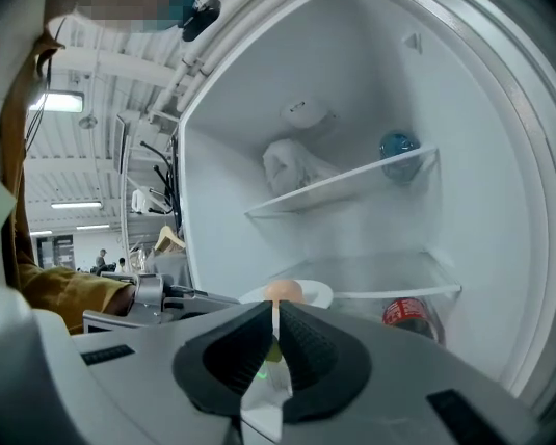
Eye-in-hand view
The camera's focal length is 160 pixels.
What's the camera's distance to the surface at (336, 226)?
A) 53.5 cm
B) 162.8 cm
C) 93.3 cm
A

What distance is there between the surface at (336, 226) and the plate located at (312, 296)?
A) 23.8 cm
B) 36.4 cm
B

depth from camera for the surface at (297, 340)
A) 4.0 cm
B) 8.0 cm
B

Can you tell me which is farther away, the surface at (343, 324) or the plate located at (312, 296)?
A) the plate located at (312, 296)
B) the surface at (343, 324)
A

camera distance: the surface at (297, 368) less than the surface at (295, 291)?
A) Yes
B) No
A

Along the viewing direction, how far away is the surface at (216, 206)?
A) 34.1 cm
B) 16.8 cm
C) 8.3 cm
A

